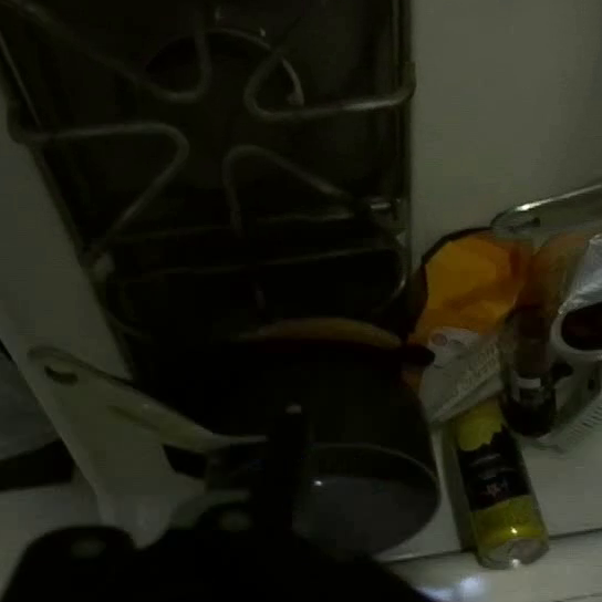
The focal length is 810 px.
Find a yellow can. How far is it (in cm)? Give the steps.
Position in the image: (507, 523)
Edge pixels: (466, 495), (527, 475)
Span in pixels = sqrt((527 - 466)^2 + (495 - 475)^2) = 64 px
Actual span ≈ 5.4 cm
Distance = focal length * actual span / span in pixels = 810 * 5.4 / 64 = 68.3 cm
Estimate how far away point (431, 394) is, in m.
0.604
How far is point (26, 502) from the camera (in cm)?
98.3
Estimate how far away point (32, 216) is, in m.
0.492
